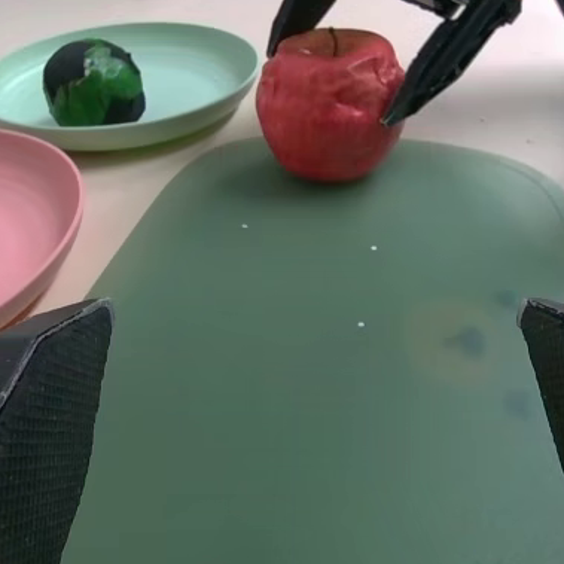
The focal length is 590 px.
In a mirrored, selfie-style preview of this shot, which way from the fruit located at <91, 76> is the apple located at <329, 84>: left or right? left
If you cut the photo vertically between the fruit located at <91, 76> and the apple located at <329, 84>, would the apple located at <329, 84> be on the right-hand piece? yes
